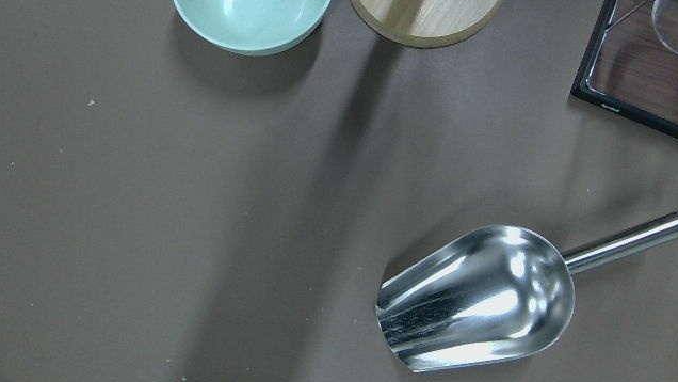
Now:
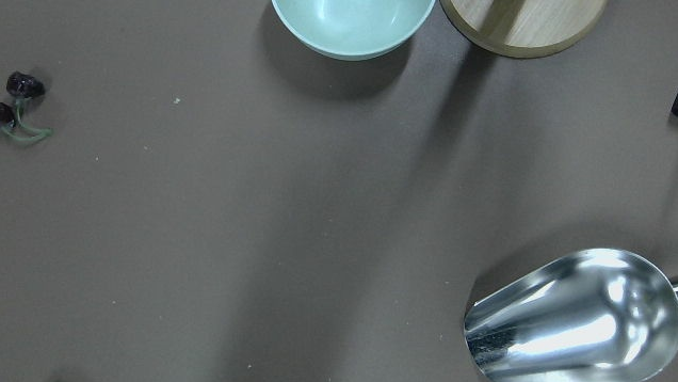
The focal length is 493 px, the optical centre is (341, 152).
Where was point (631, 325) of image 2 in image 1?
[532, 299]
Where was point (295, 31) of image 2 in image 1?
[200, 31]
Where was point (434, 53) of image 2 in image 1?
[343, 46]
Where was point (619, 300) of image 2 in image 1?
[521, 275]
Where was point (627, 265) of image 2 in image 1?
[525, 241]
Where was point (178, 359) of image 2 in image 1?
[98, 357]
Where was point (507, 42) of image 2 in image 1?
[412, 32]
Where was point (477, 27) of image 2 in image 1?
[382, 19]
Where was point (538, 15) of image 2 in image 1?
[440, 5]
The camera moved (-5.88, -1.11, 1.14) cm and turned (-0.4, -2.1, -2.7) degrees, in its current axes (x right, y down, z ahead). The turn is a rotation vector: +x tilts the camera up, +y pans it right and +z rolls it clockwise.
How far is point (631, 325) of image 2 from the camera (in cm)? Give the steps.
Match in image 1: (532, 299)
Lens distortion: small
Without the rotation = (532, 299) rotated by (0.4, 2.1, 2.7) degrees = (545, 307)
Disparity in x = 545 - 631 = -86 px
Pixels from centre = 545 - 341 = 204 px
Depth = (focal length * move right - pixels from centre * move ahead) / disparity = (493 * (-5.88) - 204 * 1.14) / (-86) = (-2898.84 - 232.56) / (-86) = -3131.4 / (-86) = 36.4 cm
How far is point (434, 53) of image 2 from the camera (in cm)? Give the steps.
Match in image 1: (343, 46)
Lens distortion: small
Without the rotation = (343, 46) rotated by (0.4, 2.1, 2.7) degrees = (366, 43)
Disparity in x = 366 - 434 = -68 px
Pixels from centre = 366 - 341 = 25 px
Depth = (focal length * move right - pixels from centre * move ahead) / disparity = (493 * (-5.88) - 25 * 1.14) / (-68) = (-2898.84 - 28.5) / (-68) = -2927.34 / (-68) = 43.0 cm
